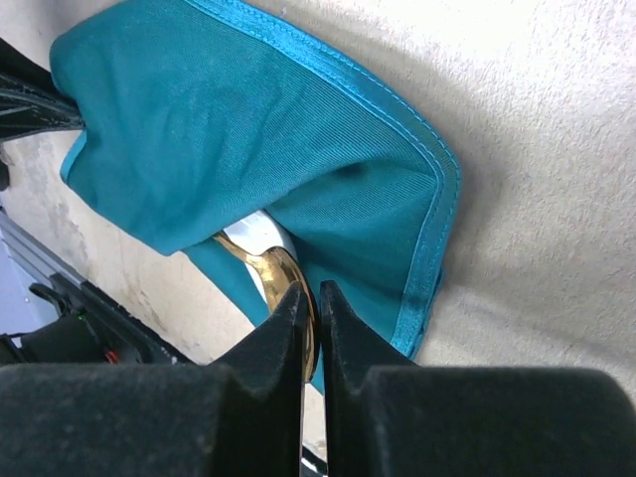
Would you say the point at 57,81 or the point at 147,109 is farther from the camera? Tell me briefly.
It's the point at 57,81.
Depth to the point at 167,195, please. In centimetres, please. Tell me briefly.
21.6 centimetres, roughly.
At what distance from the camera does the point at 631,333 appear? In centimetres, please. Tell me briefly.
11.6 centimetres from the camera.
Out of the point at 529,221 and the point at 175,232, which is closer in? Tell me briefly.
The point at 529,221 sits closer.
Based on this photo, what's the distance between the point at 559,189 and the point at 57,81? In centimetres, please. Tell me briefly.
24.6 centimetres
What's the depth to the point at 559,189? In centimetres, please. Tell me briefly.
The point at 559,189 sits about 11.5 centimetres away.
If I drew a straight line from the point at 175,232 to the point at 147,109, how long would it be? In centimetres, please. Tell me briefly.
Best guess: 6.3 centimetres.
